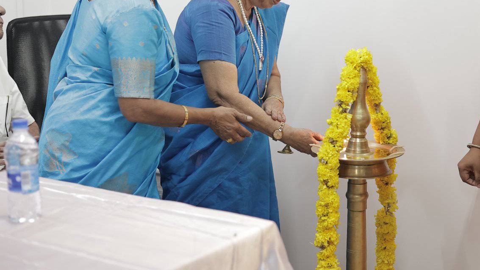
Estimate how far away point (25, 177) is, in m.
1.23
